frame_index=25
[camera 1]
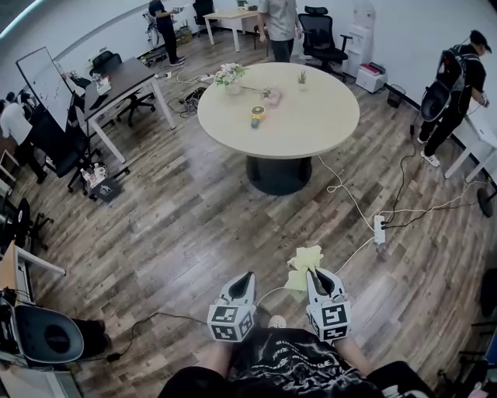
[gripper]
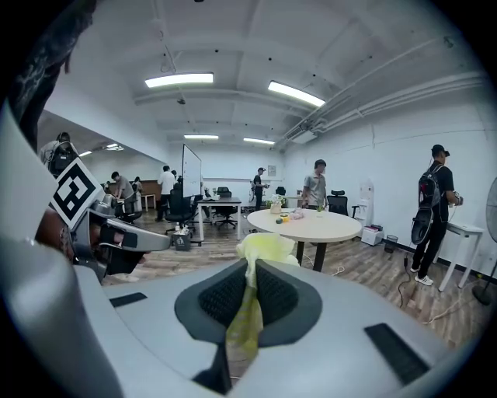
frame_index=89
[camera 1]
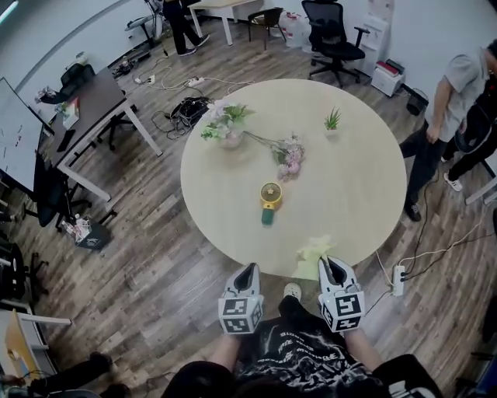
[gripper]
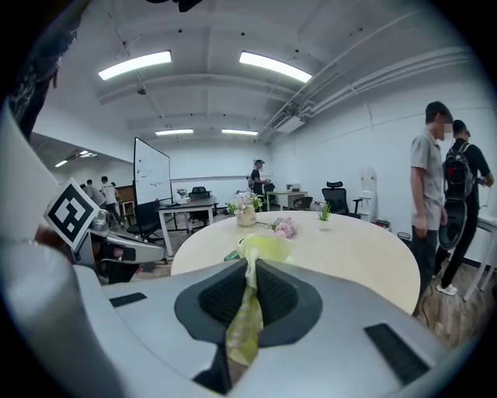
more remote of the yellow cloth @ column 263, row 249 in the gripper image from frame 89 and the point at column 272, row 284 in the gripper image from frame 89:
yellow cloth @ column 263, row 249 in the gripper image from frame 89
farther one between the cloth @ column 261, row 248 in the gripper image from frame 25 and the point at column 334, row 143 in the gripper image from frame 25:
point at column 334, row 143 in the gripper image from frame 25
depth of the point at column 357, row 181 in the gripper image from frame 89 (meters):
2.0
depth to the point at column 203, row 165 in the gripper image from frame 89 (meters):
4.6
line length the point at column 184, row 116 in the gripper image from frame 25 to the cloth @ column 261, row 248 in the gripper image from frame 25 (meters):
5.0
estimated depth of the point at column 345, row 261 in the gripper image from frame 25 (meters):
1.4
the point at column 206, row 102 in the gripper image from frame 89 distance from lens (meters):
2.8
